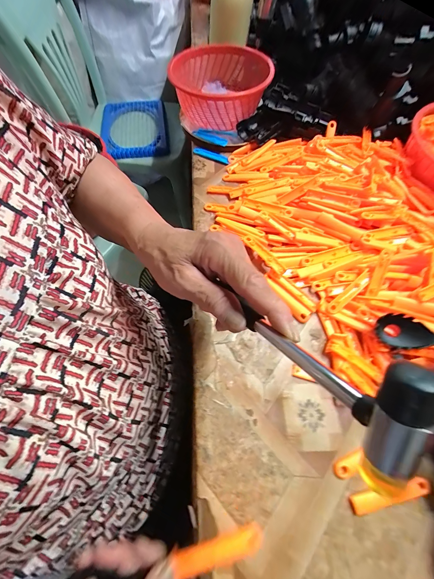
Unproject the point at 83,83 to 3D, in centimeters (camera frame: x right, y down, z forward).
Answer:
(-50.3, -77.2, 88.4)

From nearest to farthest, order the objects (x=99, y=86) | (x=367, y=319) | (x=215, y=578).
(x=215, y=578) → (x=367, y=319) → (x=99, y=86)

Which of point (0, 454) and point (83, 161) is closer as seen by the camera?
point (0, 454)

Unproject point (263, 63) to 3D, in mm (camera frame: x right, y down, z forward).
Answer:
(79, -393, 427)

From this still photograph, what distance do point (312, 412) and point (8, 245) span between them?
1.029 feet

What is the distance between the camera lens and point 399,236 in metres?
0.367

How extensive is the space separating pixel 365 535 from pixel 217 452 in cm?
14.4

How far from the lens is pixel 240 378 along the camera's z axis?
0.929ft

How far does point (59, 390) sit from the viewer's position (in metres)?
0.175

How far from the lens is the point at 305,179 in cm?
38.3

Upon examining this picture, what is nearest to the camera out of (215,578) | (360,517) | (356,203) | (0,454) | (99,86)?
(0,454)

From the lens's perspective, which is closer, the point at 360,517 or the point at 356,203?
the point at 360,517

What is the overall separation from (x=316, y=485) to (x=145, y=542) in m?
0.164

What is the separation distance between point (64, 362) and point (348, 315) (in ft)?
1.032

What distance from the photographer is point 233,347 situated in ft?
0.974

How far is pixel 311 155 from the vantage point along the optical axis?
0.414m

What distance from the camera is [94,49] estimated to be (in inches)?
35.52

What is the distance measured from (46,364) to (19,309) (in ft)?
0.148

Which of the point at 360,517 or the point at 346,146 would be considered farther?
the point at 346,146

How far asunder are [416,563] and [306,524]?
0.307 ft

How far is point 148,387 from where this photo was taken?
0.279 metres

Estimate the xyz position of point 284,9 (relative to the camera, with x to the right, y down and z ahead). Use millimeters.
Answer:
(133, -556, 488)

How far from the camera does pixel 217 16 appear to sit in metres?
0.481
